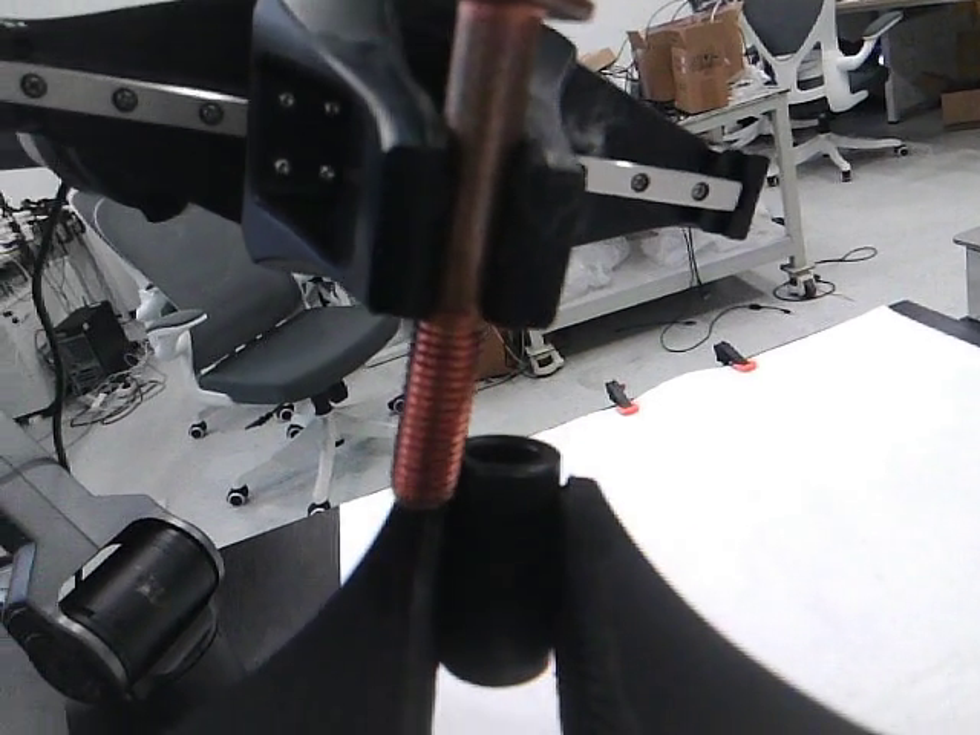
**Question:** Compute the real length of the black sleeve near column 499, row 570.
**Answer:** 4cm

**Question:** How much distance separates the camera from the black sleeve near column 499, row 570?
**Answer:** 11cm

